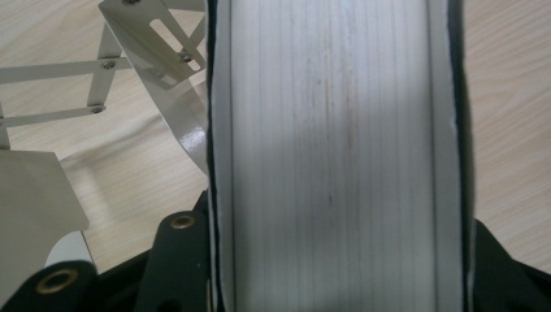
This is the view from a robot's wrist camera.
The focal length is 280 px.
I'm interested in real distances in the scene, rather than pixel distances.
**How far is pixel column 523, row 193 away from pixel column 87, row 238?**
442 mm

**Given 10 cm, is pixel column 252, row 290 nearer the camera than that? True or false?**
true

